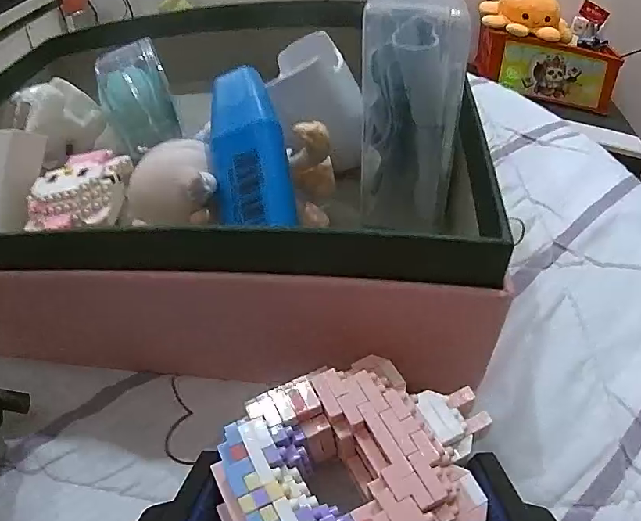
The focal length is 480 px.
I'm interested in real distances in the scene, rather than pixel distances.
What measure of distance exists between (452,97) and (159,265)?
0.10 meters

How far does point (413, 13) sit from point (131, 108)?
0.14 meters

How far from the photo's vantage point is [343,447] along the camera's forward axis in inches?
4.07

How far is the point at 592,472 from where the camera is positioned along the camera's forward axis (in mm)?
110

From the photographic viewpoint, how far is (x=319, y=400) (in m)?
0.10

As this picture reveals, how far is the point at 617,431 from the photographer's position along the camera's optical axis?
4.68 inches

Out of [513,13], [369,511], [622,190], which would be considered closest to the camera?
[369,511]

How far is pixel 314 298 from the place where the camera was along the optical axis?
0.11 metres

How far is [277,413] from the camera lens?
0.10m

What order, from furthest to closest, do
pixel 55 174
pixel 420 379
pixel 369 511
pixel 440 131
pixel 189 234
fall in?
pixel 55 174, pixel 440 131, pixel 420 379, pixel 189 234, pixel 369 511

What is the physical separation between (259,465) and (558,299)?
123 millimetres

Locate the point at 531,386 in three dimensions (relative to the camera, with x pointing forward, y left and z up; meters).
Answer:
(0.133, -0.064, -0.037)

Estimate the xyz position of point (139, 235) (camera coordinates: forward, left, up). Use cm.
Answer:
(10.8, 4.2, 0.7)

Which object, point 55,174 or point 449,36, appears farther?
point 55,174

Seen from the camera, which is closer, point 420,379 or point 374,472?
point 374,472

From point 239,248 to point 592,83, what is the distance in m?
1.13

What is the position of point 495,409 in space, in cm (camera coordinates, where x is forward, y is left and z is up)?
(12.8, -5.1, -4.2)

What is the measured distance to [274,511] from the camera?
84 mm

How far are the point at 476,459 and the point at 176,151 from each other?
137 mm

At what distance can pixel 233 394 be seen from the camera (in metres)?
0.14

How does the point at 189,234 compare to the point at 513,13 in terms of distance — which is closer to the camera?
the point at 189,234

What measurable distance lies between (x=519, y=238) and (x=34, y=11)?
4.284 ft

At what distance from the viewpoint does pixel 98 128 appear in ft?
0.76
